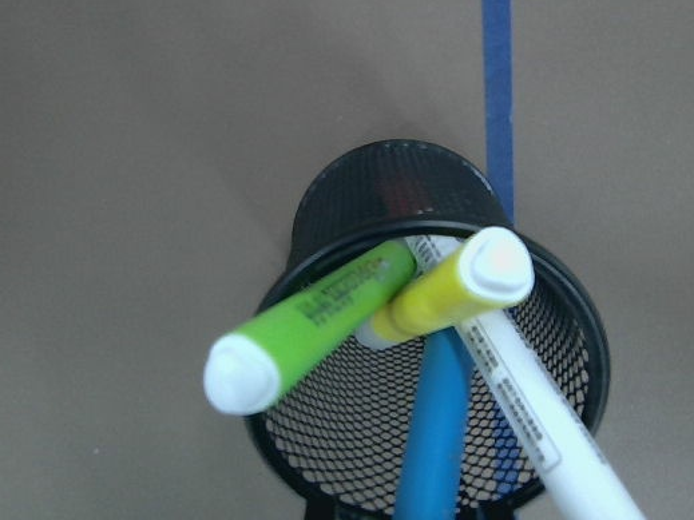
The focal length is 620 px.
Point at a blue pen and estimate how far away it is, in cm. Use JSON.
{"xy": [433, 420], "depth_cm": 15.4}
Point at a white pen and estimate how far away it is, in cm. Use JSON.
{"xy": [539, 433], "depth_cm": 14.3}
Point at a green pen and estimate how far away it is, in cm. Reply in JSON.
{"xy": [313, 328], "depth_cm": 12.9}
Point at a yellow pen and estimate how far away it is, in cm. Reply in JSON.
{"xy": [455, 286], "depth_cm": 12.5}
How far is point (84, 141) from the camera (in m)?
0.227
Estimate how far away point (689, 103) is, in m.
0.223
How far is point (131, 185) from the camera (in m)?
0.232
